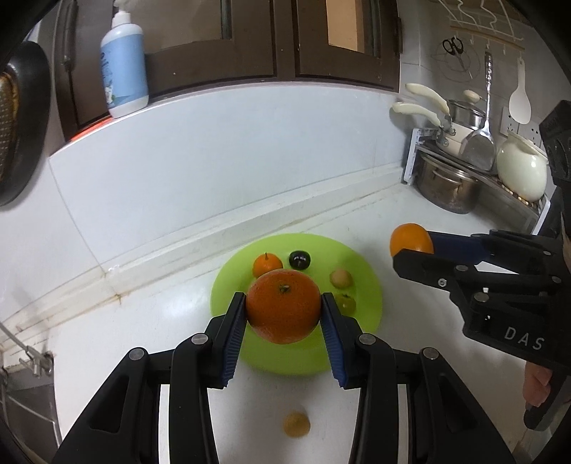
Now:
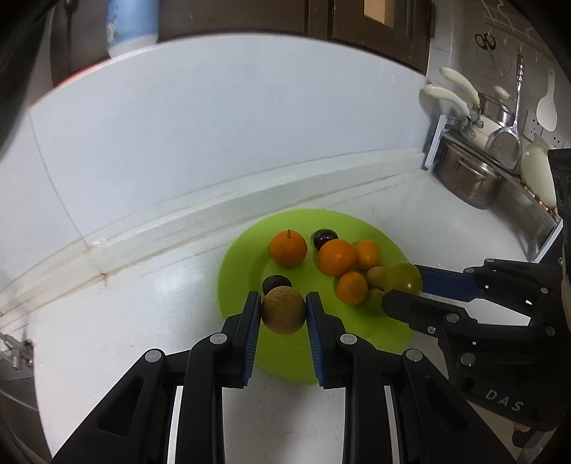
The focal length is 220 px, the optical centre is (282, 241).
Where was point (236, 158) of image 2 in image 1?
[223, 195]
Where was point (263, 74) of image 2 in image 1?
[238, 123]
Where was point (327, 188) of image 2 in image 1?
[306, 213]
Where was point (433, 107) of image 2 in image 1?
[406, 122]
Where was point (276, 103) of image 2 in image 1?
[251, 146]
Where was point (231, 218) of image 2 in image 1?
[223, 245]
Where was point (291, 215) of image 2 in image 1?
[272, 240]
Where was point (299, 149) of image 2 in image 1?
[276, 182]
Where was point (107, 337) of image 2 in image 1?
[122, 345]
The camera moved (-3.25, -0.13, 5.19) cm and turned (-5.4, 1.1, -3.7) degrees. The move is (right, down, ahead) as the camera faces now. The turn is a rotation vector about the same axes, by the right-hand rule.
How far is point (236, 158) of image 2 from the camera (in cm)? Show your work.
Match in image 1: (223, 195)
Lens distortion: too large to triangulate
Depth by eye ≈ 25.0 cm
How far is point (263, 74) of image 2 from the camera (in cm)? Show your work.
Match in image 1: (238, 123)
Lens distortion: too large to triangulate
Depth by eye ≈ 19.1 cm
